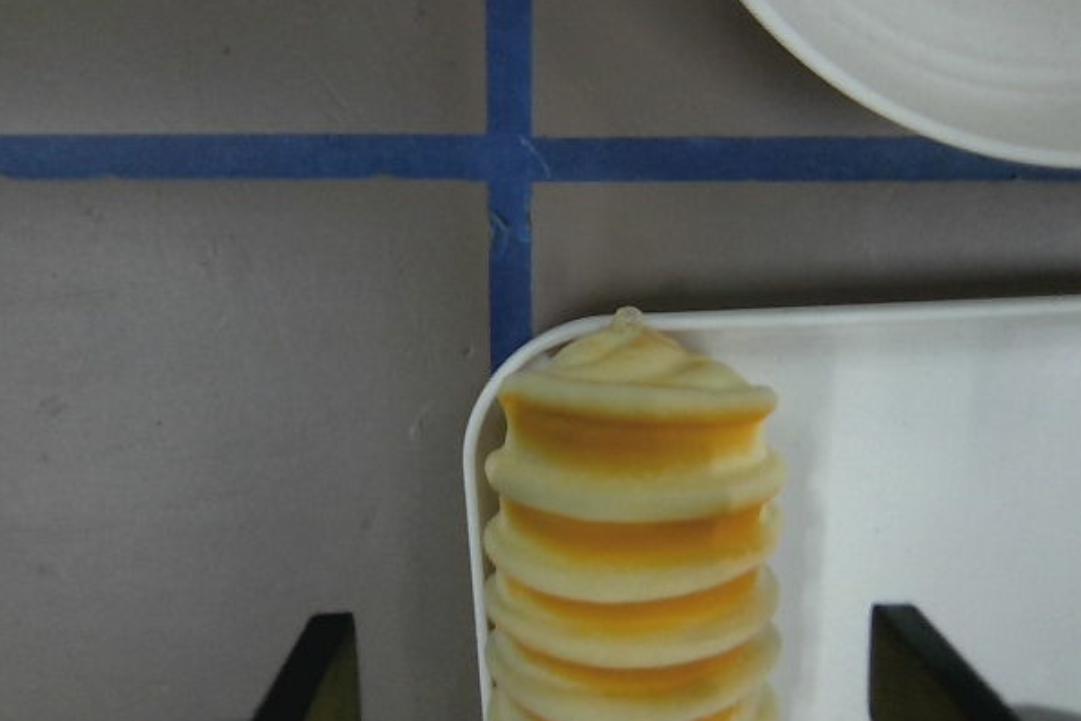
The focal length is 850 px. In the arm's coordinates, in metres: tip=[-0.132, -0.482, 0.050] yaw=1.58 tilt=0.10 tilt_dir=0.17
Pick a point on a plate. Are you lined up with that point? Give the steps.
Plate: pixel (960, 9)
Going straight down, the gripper lands at: (604, 610)
Error right in the image ~ 0.078 m
Error up in the image ~ 0.116 m
Image right, in the arm's axes = (cos(yaw), sin(yaw)) = (cos(1.58), sin(1.58)) = (-0.009, 1.000)
Image up, in the arm's axes = (-sin(yaw), cos(yaw)) = (-1.000, -0.009)
Move = error right * image right + error up * image up = 0.078 * (-0.009, 1.000) + 0.116 * (-1.000, -0.009) = (-0.117, 0.077) m
Goal = tip + move = (-0.132, -0.482) + (-0.117, 0.077) = (-0.249, -0.405) m
Length of the move = sqrt((-0.117)**2 + 0.077**2) = 0.140 m
Lined up (within 0.02 m)? 0.140 >= 0.02, so no
